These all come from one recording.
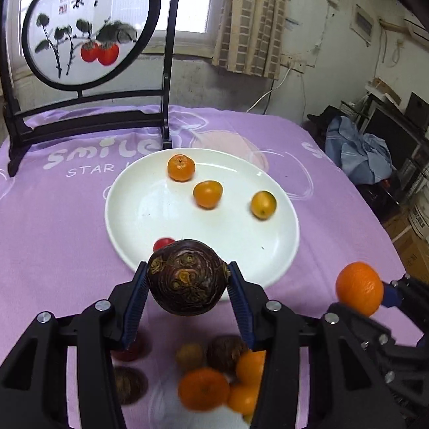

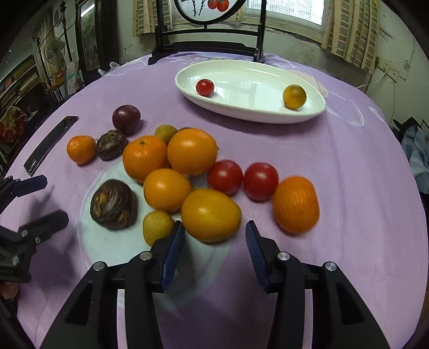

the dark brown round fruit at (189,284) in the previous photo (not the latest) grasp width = 4.5 centimetres
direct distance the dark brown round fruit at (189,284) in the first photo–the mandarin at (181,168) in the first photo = 22.6 centimetres
